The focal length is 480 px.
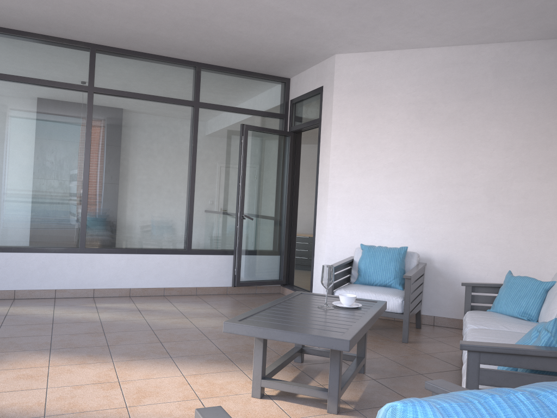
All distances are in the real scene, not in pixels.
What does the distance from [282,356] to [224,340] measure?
0.88 m

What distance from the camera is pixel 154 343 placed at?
3817 mm

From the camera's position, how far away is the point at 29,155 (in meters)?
5.29

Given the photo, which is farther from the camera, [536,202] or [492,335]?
[536,202]

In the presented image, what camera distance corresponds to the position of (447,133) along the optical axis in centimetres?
499

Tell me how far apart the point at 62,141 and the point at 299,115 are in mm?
2870

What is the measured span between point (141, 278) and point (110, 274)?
1.16 feet

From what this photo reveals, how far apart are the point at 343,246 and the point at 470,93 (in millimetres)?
2067

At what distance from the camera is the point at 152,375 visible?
311 centimetres

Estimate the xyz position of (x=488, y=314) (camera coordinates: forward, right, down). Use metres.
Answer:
(3.57, 1.56, 0.78)

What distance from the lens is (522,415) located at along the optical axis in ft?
2.64

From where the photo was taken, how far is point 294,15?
14.5ft

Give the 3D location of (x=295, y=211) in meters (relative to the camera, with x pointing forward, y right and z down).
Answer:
(6.49, 0.23, 0.03)

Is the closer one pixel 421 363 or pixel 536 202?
pixel 421 363

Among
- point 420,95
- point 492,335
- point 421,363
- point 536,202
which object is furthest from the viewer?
point 420,95

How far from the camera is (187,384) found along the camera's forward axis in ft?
9.78

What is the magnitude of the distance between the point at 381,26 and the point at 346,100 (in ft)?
3.21

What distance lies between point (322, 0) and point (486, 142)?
7.17 feet

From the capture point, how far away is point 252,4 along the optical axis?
4.23 meters

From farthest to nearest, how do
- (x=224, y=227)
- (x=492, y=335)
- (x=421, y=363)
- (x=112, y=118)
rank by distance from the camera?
1. (x=224, y=227)
2. (x=112, y=118)
3. (x=421, y=363)
4. (x=492, y=335)

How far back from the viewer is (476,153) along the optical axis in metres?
4.89

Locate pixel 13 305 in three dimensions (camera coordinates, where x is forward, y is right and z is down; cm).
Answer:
(492, -270, 98)

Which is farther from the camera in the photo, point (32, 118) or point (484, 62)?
point (32, 118)
